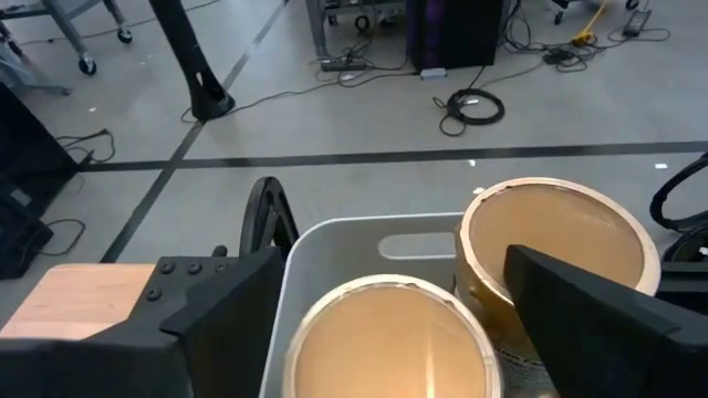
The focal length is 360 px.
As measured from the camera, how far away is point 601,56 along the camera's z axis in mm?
2034

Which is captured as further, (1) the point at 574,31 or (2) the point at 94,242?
(1) the point at 574,31

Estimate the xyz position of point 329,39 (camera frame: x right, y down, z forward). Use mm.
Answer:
(-201, -1182, 2583)

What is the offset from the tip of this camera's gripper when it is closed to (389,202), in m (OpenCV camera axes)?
(0.120, -0.018, 1.305)

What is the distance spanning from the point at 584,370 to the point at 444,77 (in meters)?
2.162

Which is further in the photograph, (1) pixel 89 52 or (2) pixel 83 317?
(1) pixel 89 52

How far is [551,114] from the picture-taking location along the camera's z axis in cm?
171.2

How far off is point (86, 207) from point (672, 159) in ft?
8.139

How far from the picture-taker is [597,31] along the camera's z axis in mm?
2246

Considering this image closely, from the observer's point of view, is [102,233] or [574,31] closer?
[102,233]

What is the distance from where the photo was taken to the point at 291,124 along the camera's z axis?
73.79 inches

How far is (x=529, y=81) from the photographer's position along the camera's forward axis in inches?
76.24

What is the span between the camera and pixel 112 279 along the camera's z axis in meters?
0.252

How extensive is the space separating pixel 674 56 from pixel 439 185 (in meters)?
1.664

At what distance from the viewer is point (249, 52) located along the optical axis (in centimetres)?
258.1

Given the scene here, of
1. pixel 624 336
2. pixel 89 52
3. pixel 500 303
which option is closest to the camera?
pixel 624 336

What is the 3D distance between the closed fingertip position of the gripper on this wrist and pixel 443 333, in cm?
2.9

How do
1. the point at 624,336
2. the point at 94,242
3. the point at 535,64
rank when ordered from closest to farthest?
the point at 624,336
the point at 94,242
the point at 535,64

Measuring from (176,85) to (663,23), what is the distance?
10.246 feet

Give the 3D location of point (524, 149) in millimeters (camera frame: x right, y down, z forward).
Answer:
(731, -230, 1554)

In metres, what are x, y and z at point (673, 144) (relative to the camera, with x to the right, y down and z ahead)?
(1.323, -0.244, 1.483)

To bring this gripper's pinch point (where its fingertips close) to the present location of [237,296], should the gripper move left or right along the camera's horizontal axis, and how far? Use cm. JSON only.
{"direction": "left", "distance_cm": 3.6}

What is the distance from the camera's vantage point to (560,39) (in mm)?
2214

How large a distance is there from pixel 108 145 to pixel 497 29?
219.2 cm

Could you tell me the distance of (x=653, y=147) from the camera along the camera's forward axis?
1484 mm

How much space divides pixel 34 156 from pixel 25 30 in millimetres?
2171

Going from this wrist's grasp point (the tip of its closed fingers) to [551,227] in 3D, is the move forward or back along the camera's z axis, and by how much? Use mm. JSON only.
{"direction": "forward", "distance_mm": 22}
